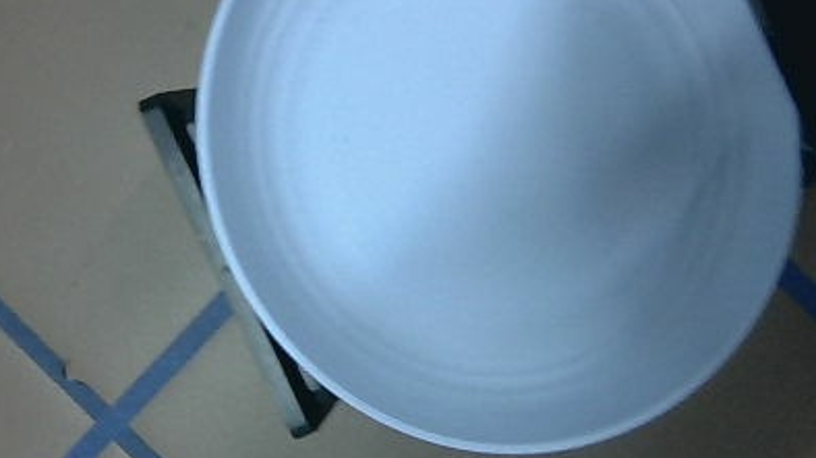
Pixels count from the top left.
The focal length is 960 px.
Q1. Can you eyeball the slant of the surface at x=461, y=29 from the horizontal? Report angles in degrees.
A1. 8°

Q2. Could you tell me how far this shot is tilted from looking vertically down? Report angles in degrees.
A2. 13°

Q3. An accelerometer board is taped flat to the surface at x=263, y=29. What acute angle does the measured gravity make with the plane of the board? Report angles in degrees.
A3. 34°

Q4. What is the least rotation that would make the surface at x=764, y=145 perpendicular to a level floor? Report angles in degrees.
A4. 38°

